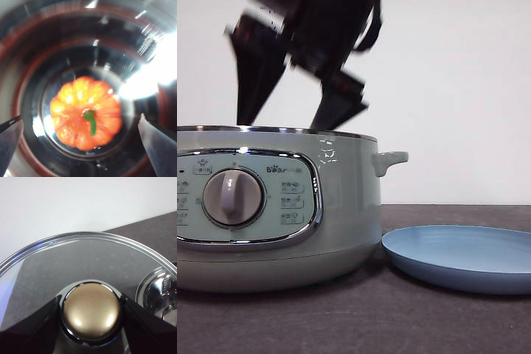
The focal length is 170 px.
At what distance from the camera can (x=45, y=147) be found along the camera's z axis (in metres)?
0.215

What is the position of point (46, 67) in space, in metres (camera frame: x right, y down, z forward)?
(-0.058, -0.030, 0.229)

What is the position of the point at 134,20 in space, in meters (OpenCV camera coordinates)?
(0.049, -0.071, 0.178)

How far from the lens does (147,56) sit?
0.203 meters

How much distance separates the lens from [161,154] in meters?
0.104

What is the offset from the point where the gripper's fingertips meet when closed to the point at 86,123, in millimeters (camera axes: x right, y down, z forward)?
(3, 8, 27)

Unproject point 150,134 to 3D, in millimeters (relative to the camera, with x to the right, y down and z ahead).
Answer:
(42, 31, 116)

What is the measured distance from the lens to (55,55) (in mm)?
225

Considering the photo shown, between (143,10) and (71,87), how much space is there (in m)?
0.104

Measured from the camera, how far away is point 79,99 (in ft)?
0.543

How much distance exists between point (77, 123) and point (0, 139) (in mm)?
77

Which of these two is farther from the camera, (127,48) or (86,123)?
(127,48)

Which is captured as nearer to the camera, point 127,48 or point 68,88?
point 68,88

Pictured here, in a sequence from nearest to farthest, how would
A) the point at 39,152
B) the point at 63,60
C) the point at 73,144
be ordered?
the point at 73,144, the point at 39,152, the point at 63,60

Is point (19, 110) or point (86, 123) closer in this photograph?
point (86, 123)

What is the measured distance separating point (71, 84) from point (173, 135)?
104 millimetres

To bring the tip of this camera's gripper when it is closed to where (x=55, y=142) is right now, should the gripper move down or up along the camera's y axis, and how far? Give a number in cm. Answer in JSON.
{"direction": "down", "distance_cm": 4.5}

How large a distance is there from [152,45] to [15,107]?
0.183 metres

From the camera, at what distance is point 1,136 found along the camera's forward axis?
96 mm

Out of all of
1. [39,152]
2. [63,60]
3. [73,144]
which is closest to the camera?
[73,144]

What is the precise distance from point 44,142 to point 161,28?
18.9 cm

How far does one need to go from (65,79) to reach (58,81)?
0.010 meters

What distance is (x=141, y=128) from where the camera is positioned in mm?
130

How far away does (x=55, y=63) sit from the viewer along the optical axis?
23.1 centimetres

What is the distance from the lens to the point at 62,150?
214 mm

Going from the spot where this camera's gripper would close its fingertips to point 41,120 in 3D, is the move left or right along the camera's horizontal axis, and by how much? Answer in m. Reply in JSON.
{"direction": "left", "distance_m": 0.058}

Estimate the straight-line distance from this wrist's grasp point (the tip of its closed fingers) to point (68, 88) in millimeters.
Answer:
49
